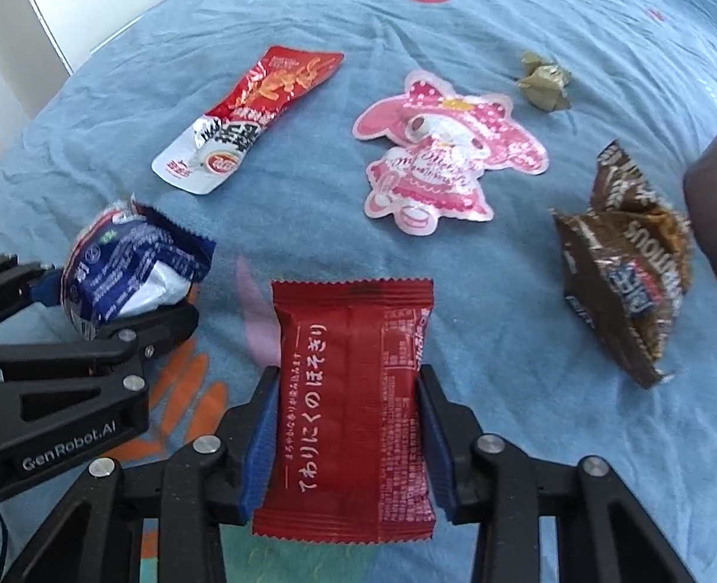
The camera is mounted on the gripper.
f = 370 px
How far does the surface at (x=218, y=419) sit from the surface at (x=70, y=298)? Answer in inches. A rough figure will do. Just the number. 3
Please verify whether the lens is less than 2 in from the surface at (x=70, y=298). (yes/no) no
How long would a straight line from the surface at (x=420, y=281) to the surface at (x=604, y=316) be? Answer in inches. A rough figure will do. Just the number. 3
